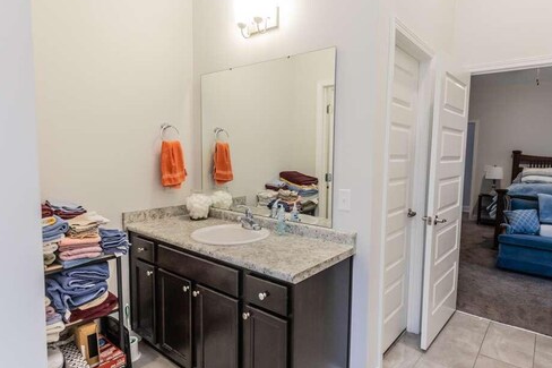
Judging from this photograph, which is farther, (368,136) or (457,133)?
(457,133)

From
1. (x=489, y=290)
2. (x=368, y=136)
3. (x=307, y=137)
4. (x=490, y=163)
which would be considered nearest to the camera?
(x=368, y=136)

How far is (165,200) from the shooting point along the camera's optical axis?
2.64 metres

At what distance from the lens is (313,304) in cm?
162

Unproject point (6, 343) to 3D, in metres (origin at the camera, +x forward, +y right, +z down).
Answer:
(0.86, -0.67, 0.40)

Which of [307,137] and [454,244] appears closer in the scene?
[307,137]

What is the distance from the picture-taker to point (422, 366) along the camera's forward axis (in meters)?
2.22

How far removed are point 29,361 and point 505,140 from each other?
7.69 m

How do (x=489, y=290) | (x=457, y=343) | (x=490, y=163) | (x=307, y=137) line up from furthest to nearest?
(x=490, y=163)
(x=489, y=290)
(x=457, y=343)
(x=307, y=137)

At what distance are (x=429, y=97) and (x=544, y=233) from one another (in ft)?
9.40

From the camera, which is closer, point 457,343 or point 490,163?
point 457,343

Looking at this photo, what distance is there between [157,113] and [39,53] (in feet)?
2.56

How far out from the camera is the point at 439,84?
7.17 feet

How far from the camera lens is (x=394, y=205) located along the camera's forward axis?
2220 millimetres

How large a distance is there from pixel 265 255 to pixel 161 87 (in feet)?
5.21

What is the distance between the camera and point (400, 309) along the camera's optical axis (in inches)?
101

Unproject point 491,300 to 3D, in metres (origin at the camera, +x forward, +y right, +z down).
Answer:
(3.20, 2.11, 1.14)

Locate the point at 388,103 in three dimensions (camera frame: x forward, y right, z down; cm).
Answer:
(184, 63, -45)

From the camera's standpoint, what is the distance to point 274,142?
233cm

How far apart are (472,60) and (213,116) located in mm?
2232

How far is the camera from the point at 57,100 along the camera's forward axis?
6.68 feet

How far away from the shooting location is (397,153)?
85.5 inches

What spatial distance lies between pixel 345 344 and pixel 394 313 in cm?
75
